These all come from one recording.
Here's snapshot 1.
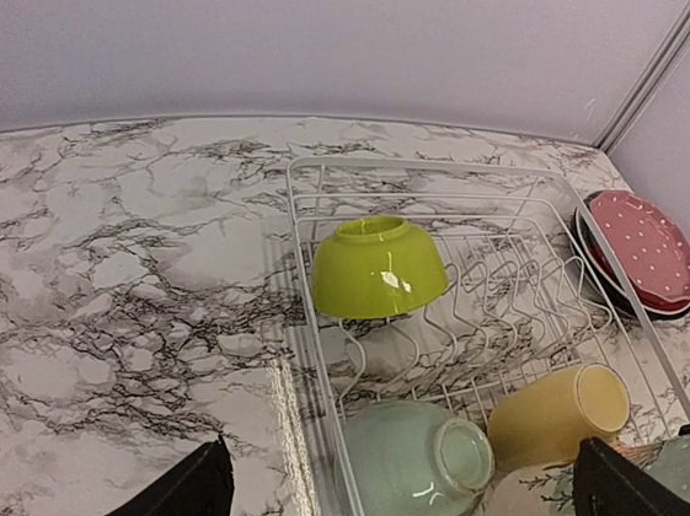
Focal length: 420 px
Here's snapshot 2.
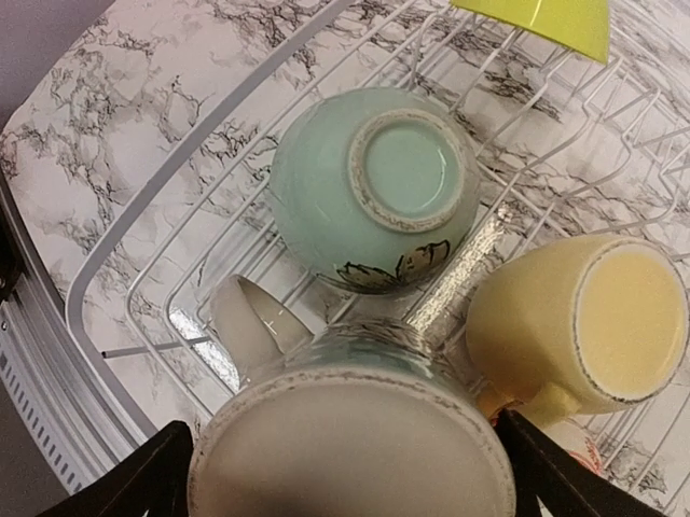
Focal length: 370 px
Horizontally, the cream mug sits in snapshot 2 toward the right.
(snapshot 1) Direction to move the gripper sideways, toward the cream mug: right.
